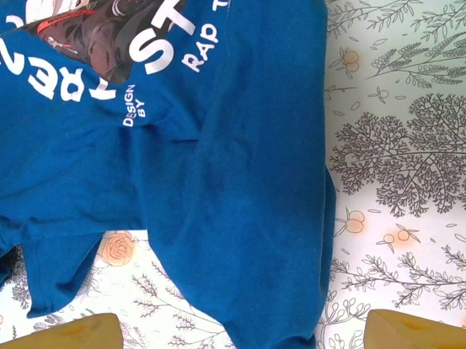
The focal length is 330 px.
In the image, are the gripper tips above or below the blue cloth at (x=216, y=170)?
Below
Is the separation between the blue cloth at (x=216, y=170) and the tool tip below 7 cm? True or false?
False
